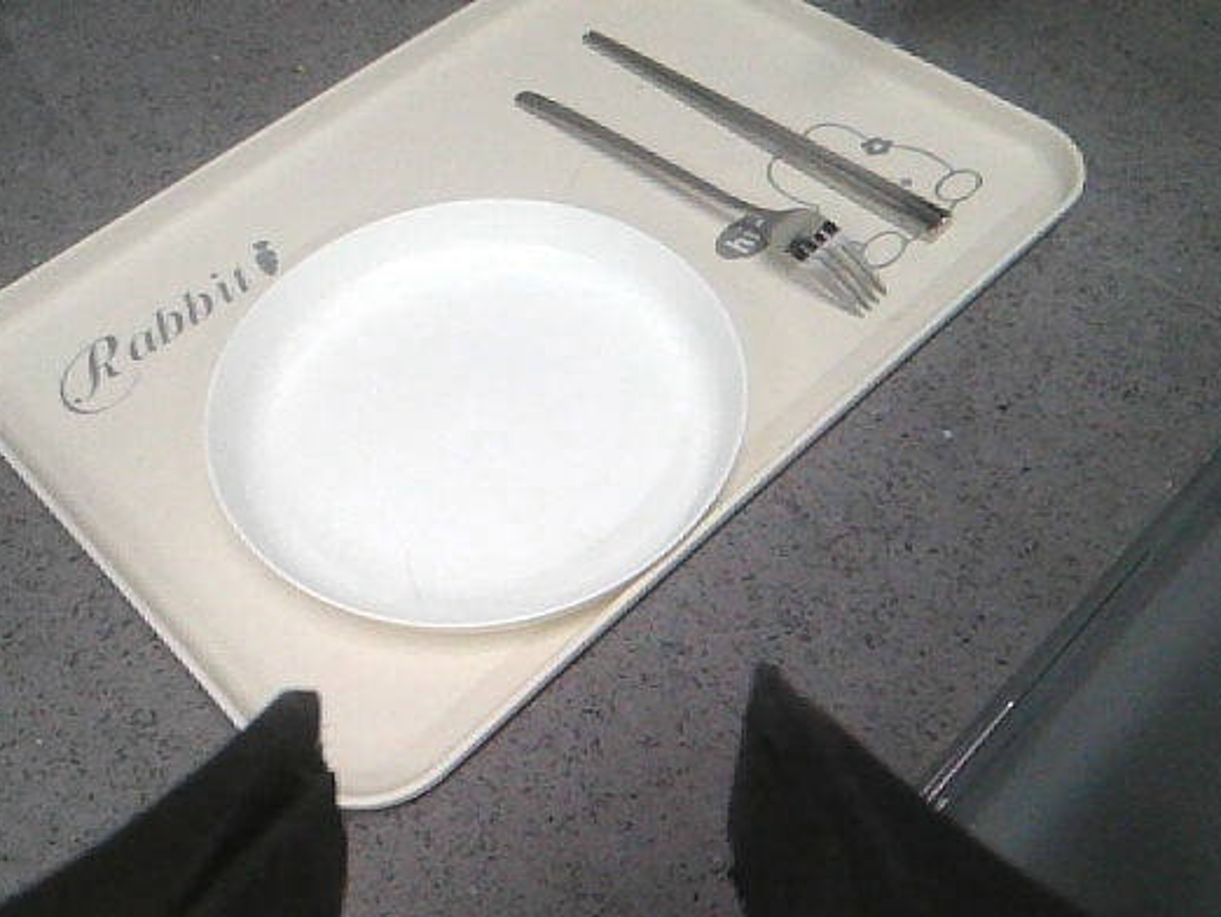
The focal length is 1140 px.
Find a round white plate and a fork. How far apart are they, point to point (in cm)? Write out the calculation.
Round white plate: pixel (476, 415), depth ~ 40.2 cm
Fork: pixel (808, 244), depth ~ 43.6 cm
Offset across the image ~ 14.1 cm
Depth offset = 43.6 - 40.2 = 3.4 cm
Total distance = sqrt(offset across the image**2 + depth offset**2) = sqrt(14.1**2 + 3.4**2) = 14.5 cm
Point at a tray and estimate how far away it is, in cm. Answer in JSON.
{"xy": [80, 368], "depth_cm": 43.2}
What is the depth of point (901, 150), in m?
0.464
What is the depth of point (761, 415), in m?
0.397
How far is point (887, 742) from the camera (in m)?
0.332
